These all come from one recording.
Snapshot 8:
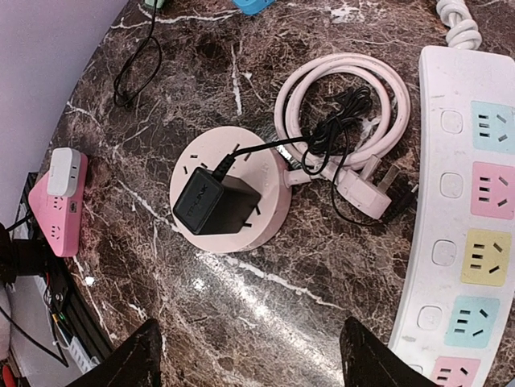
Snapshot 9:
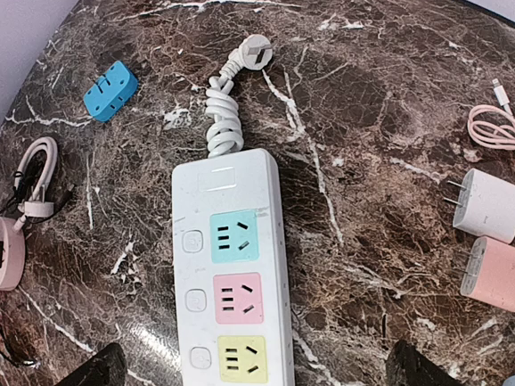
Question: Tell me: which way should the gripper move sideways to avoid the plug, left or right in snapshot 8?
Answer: Left.

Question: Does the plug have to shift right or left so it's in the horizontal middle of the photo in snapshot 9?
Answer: Left.

